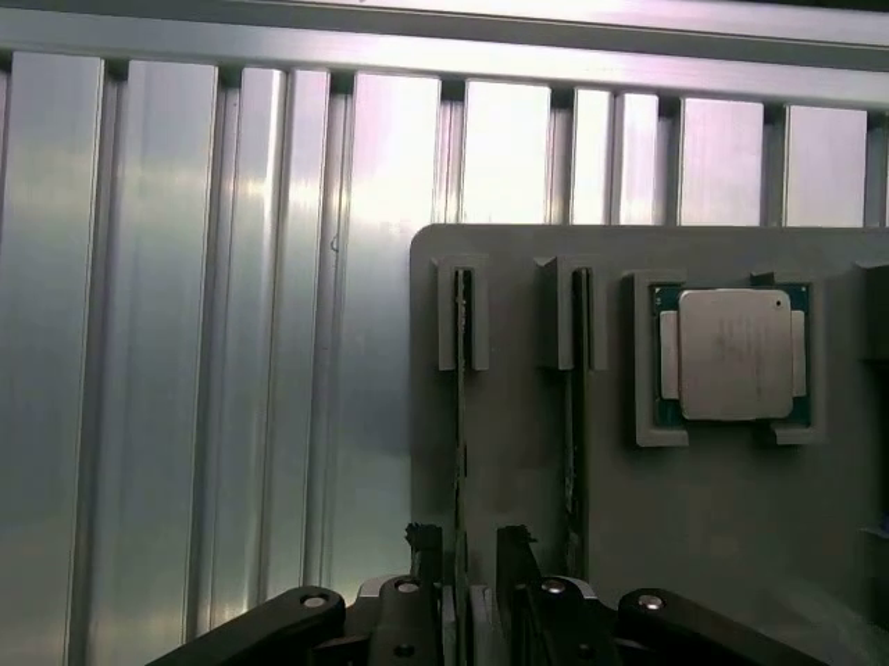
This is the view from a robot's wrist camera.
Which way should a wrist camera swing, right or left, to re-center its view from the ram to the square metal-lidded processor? right
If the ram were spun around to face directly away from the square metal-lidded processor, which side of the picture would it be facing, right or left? left
